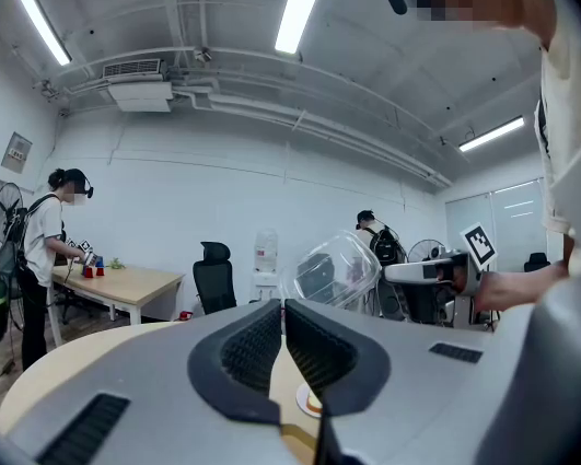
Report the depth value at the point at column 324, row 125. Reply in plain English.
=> About 1.8 m from the camera.
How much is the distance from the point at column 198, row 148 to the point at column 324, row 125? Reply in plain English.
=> Around 1.7 m, point to point.
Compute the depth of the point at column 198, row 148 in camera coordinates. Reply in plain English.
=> The point at column 198, row 148 sits about 1.9 m away.
